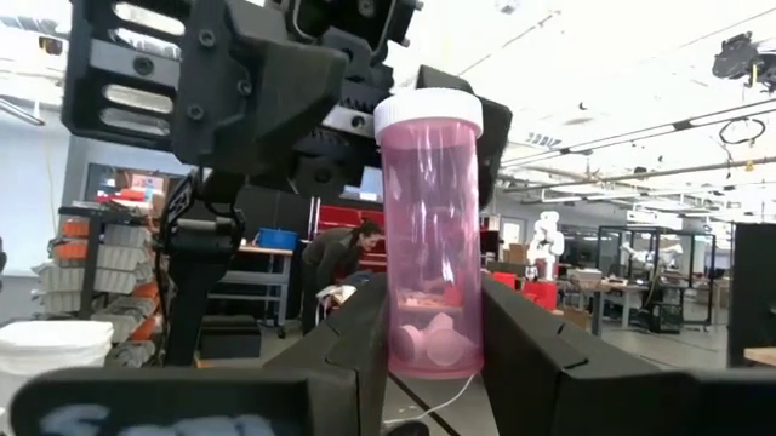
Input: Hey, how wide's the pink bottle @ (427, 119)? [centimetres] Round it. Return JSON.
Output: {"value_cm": 2}
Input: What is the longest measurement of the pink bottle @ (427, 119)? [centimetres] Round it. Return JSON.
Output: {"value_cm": 7}
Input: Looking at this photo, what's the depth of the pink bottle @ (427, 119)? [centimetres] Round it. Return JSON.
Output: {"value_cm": 9}
